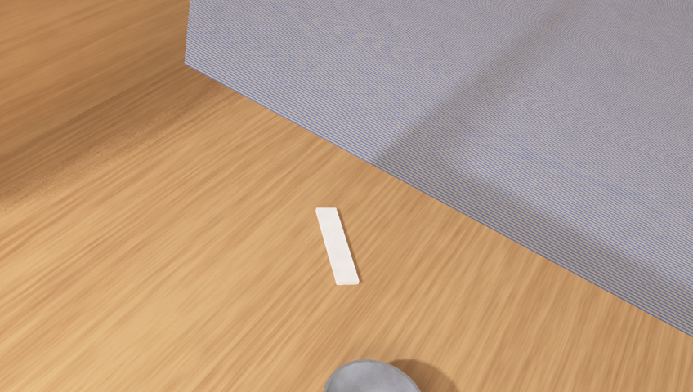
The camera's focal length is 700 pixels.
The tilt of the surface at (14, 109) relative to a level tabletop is 90 degrees.
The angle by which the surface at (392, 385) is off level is 81 degrees.
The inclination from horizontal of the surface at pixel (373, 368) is 87 degrees.
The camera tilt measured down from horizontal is 40 degrees.
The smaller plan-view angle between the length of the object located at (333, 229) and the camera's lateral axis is 76 degrees.
